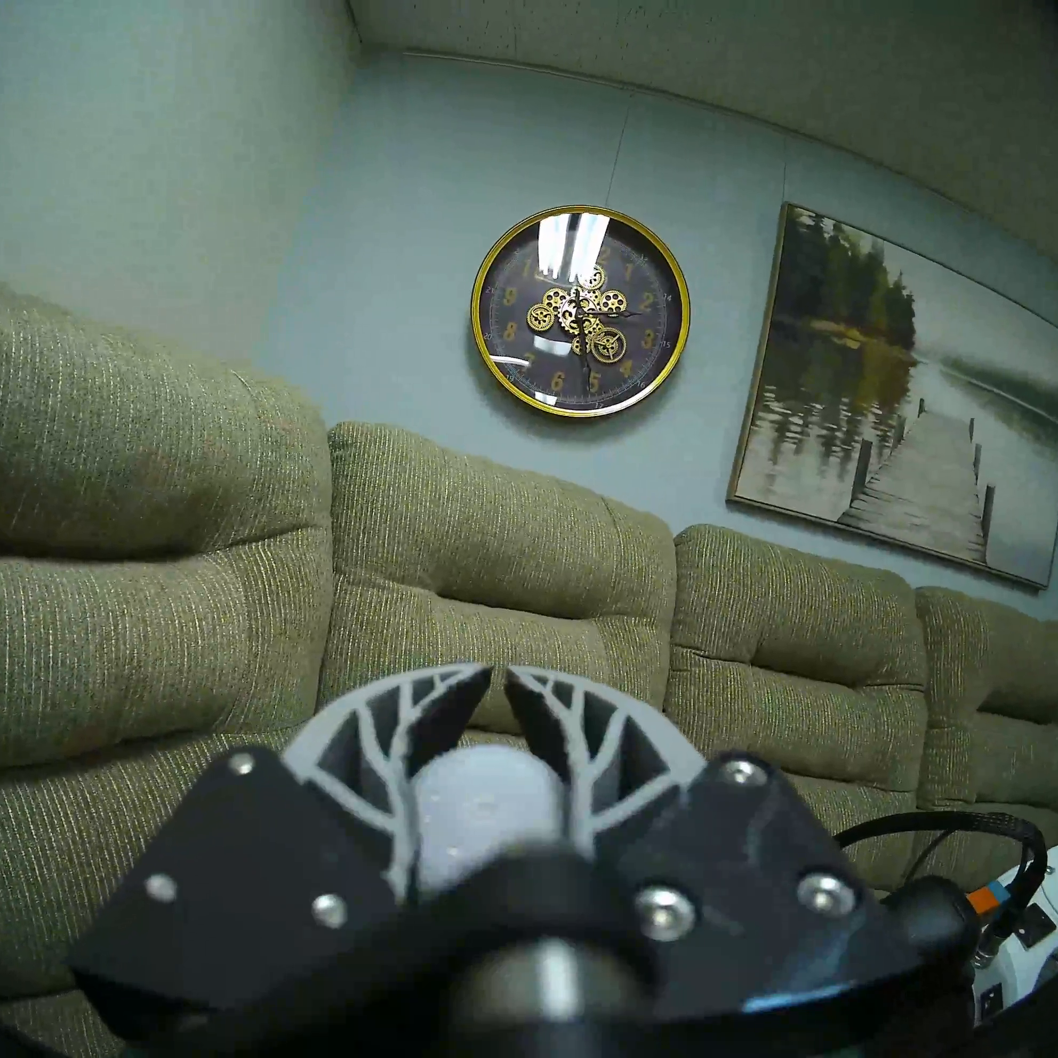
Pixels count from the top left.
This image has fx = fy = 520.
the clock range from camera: 141cm
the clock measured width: 59cm
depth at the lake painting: 138cm
